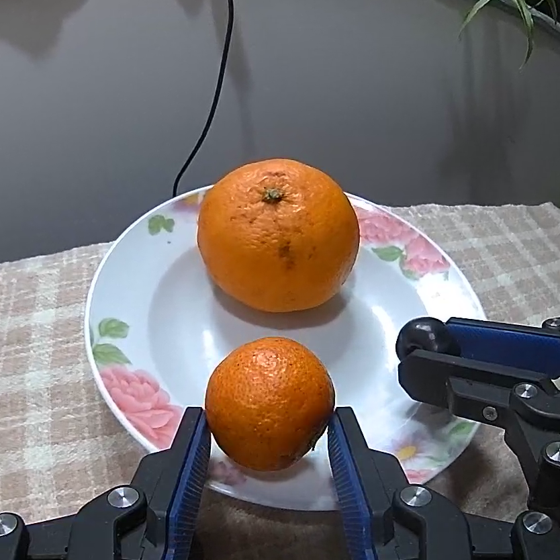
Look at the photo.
Between the plate at 160,328 and the image centre, which has the larger pixel x-coordinate, the centre or the object?
A: the object
B: the centre
Answer:
B
Which way should the plate at 160,328 slide to reach the farther side edge of the photo, right or left?
A: left
B: right
Answer:
B
